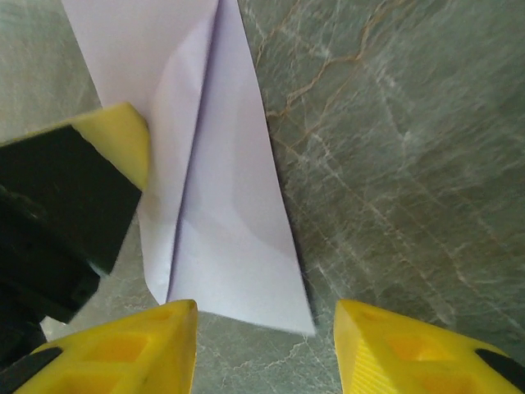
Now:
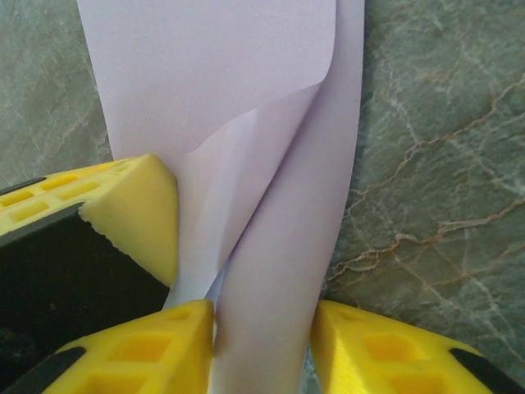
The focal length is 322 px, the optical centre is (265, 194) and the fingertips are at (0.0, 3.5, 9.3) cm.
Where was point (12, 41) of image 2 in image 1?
[38, 38]
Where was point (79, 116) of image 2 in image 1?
[83, 83]
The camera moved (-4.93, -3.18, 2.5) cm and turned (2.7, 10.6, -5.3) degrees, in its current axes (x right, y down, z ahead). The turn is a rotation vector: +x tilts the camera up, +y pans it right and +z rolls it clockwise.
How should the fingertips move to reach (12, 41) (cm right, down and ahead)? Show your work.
In image 1: (38, 38)
Lens distortion: small
Corrected for the turn = (38, 38) rotated by (-2.7, -10.6, 5.3) degrees = (-40, 7)
Disparity in x = -40 - 12 = -52 px
Pixels from centre = -40 - 265 = -305 px
Depth = (focal length × move right - pixels from centre × move ahead) / disparity = (322 × (-4.93) - (-305) × 2.5) / (-52) = (-1587.46 - (-762.5)) / (-52) = -824.96 / (-52) = 15.9 cm
Right of the camera = (x - centre x) × depth / focal length = (12 - 265) × 15.9 / 322 = -12.5 cm
Down from the camera = (y - centre y) × depth / focal length = (41 - 194) × 15.9 / 322 = -7.6 cm
Offset = (right, down, depth) - fingertips = (-12.5, -7.6, 15.9) - (0.0, 3.5, 9.3) = (-12.5, -11.1, 6.6) cm
Would the fingertips close on that exact spot? no
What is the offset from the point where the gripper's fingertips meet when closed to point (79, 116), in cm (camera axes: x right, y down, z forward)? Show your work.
In image 1: (83, 83)
Lens distortion: small
Corrected for the turn = (83, 83) rotated by (-2.7, -10.6, 5.3) degrees = (11, 65)
Disparity in x = 11 - 79 = -68 px
Pixels from centre = 11 - 265 = -254 px
Depth = (focal length × move right - pixels from centre × move ahead) / disparity = (322 × (-4.93) - (-254) × 2.5) / (-68) = (-1587.46 - (-635)) / (-68) = -952.46 / (-68) = 14.0 cm
Right of the camera = (x - centre x) × depth / focal length = (79 - 265) × 14.0 / 322 = -8.1 cm
Down from the camera = (y - centre y) × depth / focal length = (116 - 194) × 14.0 / 322 = -3.4 cm
Offset = (right, down, depth) - fingertips = (-8.1, -3.4, 14.0) - (0.0, 3.5, 9.3) = (-8.1, -6.9, 4.7) cm
Would the fingertips close on that exact spot? no
